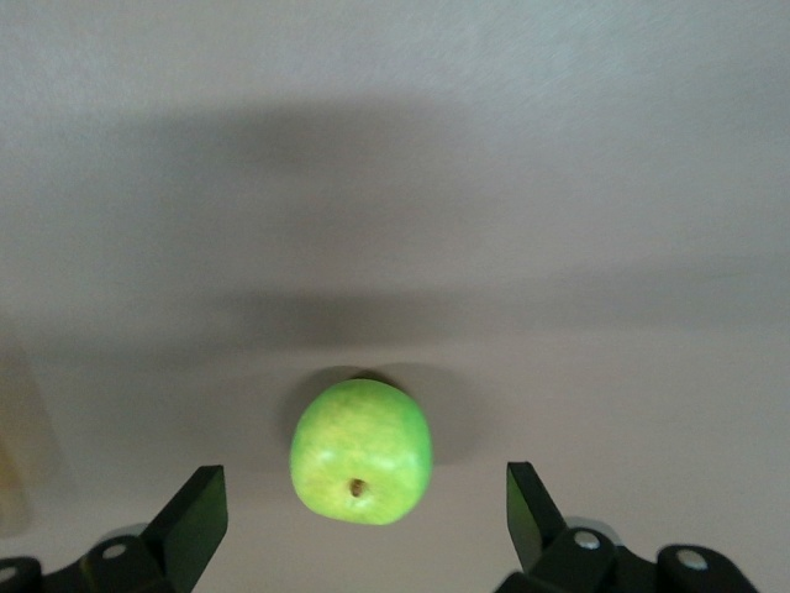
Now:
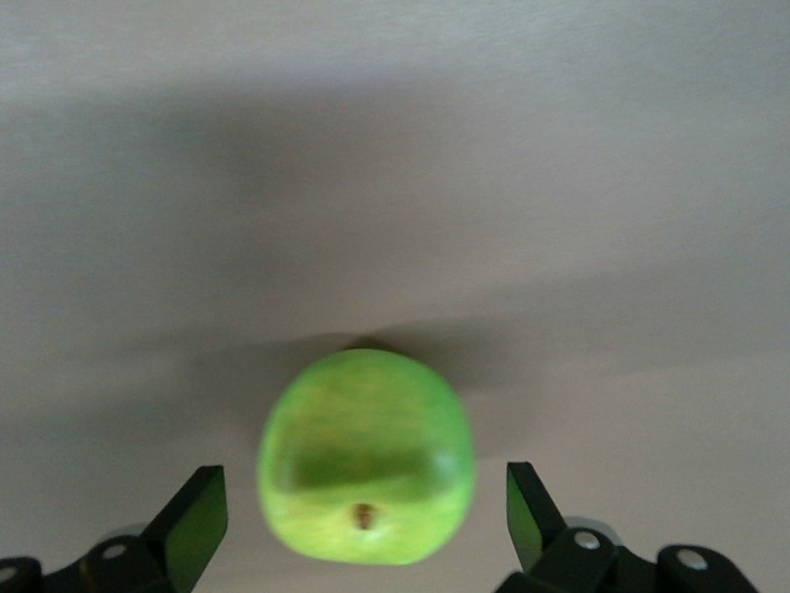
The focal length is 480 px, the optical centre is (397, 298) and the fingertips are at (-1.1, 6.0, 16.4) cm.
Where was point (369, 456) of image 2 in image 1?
[362, 448]
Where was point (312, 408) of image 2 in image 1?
[329, 415]
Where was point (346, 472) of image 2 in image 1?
[347, 457]
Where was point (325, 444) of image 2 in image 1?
[335, 438]
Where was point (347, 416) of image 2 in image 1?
[350, 422]
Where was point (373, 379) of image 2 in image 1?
[370, 400]
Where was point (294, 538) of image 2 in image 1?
[309, 498]
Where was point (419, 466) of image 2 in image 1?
[394, 458]
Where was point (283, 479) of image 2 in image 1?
[306, 458]
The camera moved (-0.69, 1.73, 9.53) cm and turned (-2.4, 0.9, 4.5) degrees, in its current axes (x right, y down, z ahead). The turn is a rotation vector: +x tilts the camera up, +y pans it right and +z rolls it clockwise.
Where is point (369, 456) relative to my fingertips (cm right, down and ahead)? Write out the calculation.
Same point in image 1: (362, 448)
Lens distortion: small
With the camera's turn undone = (362, 448) rotated by (2.4, -0.9, -4.5) degrees = (366, 429)
Shift in y = 429 - 456 = -27 px
Pixels from centre = 429 - 298 = 131 px
Depth = (focal length · move down - pixels from centre · move ahead) / shift = (480 · 1.73 - 131 · 9.53) / (-27) = (830.4 - 1248.43) / (-27) = -418.03 / (-27) = 15.5 cm
Right of the camera = (x - centre x) · depth / focal length = (369 - 397) · 15.5 / 480 = -0.9 cm
Down from the camera = (y - centre y) · depth / focal length = (456 - 298) · 15.5 / 480 = 5.1 cm
From the fingertips = (right, down, depth) - fingertips = (-0.9, 5.1, 15.5) - (-1.1, 6.0, 16.4) = (0.2, -0.9, -0.9) cm
If I closed now, would that point be between the fingertips? yes
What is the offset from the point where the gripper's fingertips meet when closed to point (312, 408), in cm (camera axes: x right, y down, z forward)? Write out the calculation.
Same point in image 1: (329, 415)
Lens distortion: small
With the camera's turn undone = (329, 415) rotated by (2.4, -0.9, -4.5) degrees = (331, 399)
Shift in x = 331 - 312 = 19 px
Pixels from centre = 331 - 397 = -66 px
Depth = (focal length · move right - pixels from centre · move ahead) / shift = (480 · (-0.69) - (-66) · 9.53) / 19 = (-331.2 - (-628.98)) / 19 = 297.78 / 19 = 15.7 cm
Right of the camera = (x - centre x) · depth / focal length = (312 - 397) · 15.7 / 480 = -2.8 cm
Down from the camera = (y - centre y) · depth / focal length = (408 - 298) · 15.7 / 480 = 3.6 cm
From the fingertips = (right, down, depth) - fingertips = (-2.8, 3.6, 15.7) - (-1.1, 6.0, 16.4) = (-1.7, -2.4, -0.7) cm
If I closed now, would that point be between the fingertips? no
